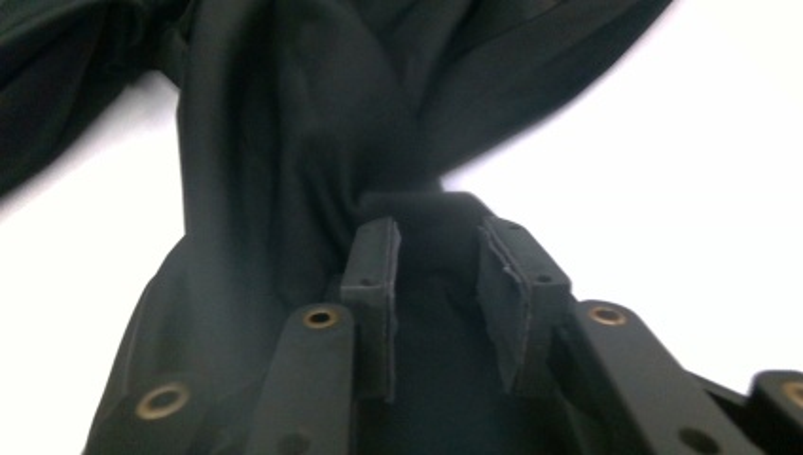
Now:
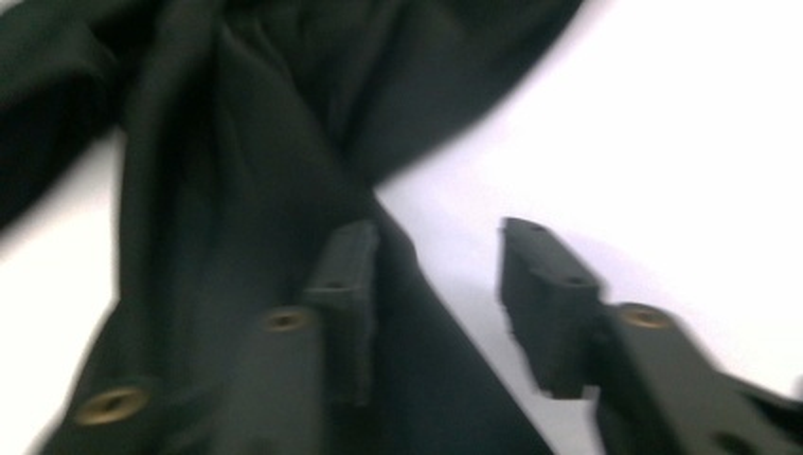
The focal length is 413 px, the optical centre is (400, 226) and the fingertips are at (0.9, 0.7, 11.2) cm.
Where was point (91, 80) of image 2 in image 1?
[132, 9]
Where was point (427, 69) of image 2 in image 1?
[514, 32]
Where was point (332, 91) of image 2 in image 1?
[409, 51]
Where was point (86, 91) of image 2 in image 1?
[123, 23]
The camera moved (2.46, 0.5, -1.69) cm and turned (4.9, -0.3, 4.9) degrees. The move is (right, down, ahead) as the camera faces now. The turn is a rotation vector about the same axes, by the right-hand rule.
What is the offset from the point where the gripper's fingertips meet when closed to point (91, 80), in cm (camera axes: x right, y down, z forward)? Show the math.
In image 1: (132, 9)
Lens distortion: small
Without the rotation = (132, 9) rotated by (-4.9, 0.3, -4.9) degrees = (130, 75)
Parallax in x = 130 - 91 = 39 px
Pixels from centre = 130 - 400 = -270 px
Depth = (focal length * move right - pixels from centre * move ahead) / parallax = (413 * 2.46 - (-270) * (-1.69)) / 39 = (1015.98 - 456.3) / 39 = 559.68 / 39 = 14.4 cm
Right of the camera: about -10.9 cm
Down from the camera: about -5.2 cm
Offset = (right, down, depth) - fingertips = (-10.9, -5.2, 14.4) - (0.9, 0.7, 11.2) = (-11.8, -5.9, 3.2) cm
Would closing now pinch that exact spot? no
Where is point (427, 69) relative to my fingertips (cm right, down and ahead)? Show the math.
In image 1: (514, 32)
Lens distortion: small
Without the rotation = (514, 32) rotated by (-4.9, 0.3, -4.9) degrees = (497, 65)
Parallax in x = 497 - 427 = 70 px
Pixels from centre = 497 - 400 = 97 px
Depth = (focal length * move right - pixels from centre * move ahead) / parallax = (413 * 2.46 - 97 * (-1.69)) / 70 = (1015.98 - (-163.93)) / 70 = 1179.91 / 70 = 16.9 cm
Right of the camera = (x - centre x) * depth / focal length = (427 - 400) * 16.9 / 413 = 1.1 cm
Down from the camera = (y - centre y) * depth / focal length = (69 - 226) * 16.9 / 413 = -6.4 cm
Offset = (right, down, depth) - fingertips = (1.1, -6.4, 16.9) - (0.9, 0.7, 11.2) = (0.2, -7.1, 5.7) cm
Would closing now pinch that exact spot? no
